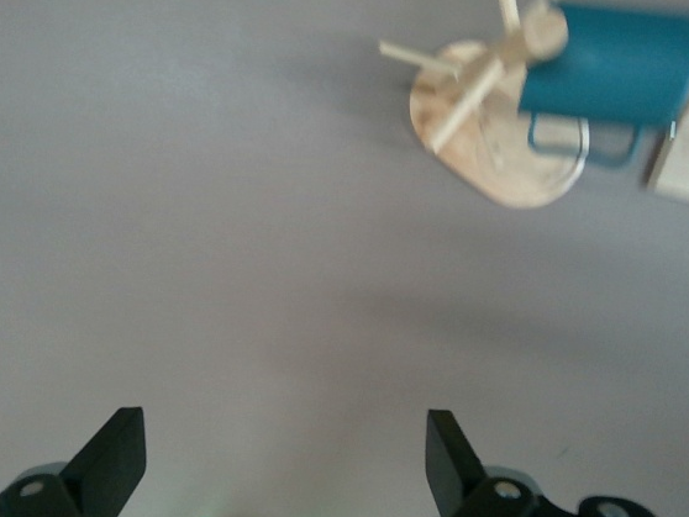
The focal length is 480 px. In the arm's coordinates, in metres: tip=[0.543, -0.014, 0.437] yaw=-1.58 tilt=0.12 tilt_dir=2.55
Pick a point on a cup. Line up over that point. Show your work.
Cup: at (620, 64)
Going straight down, the gripper lands at: (329, 241)
Offset right in the image ≈ 0.201 m
Offset up in the image ≈ 0.154 m
Image right, in the arm's axes = (cos(yaw), sin(yaw)) = (cos(-1.58), sin(-1.58)) = (-0.009, -1.000)
Image up, in the arm's axes = (-sin(yaw), cos(yaw)) = (1.000, -0.009)
Move = offset right × image right + offset up × image up = 0.201 × (-0.009, -1.000) + 0.154 × (1.000, -0.009) = (0.152, -0.202) m
Goal = tip + move = (0.543, -0.014) + (0.152, -0.202) = (0.695, -0.216) m
Distance to move = √(0.152² + (-0.202)²) = 0.253 m
Already lined up (within 0.02 m)? 0.253 ≥ 0.02, so no
